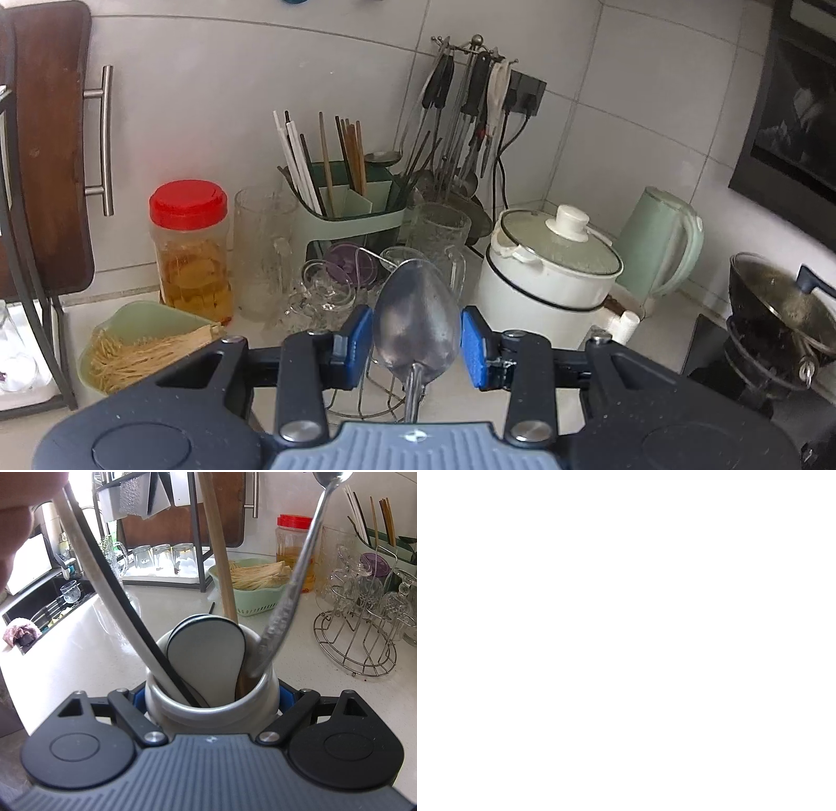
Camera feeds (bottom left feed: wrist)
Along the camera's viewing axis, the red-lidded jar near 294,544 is 33.4 centimeters out.
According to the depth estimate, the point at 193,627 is 8.3 centimeters from the camera.
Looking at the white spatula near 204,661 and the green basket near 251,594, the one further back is the green basket.
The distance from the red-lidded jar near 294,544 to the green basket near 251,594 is 17.6 centimeters.
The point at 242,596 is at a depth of 28.5 centimeters.
